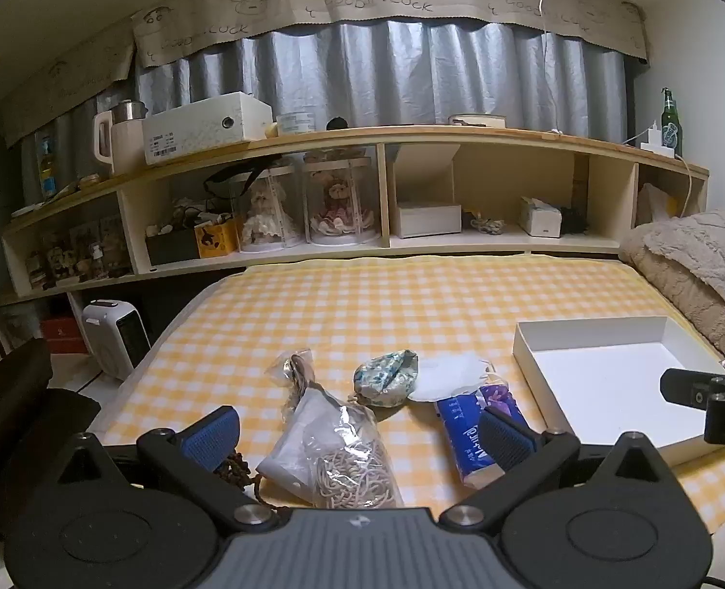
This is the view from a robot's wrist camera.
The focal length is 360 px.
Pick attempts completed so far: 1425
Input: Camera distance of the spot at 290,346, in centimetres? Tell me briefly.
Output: It's 54.1 cm away.
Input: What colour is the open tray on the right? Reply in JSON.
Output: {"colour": "white"}
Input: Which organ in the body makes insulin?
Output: The pancreas
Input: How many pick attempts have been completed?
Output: 1425 pick attempts have been completed.
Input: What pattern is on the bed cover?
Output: The bed cover has a checked gingham pattern.
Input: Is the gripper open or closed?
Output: The gripper is open.
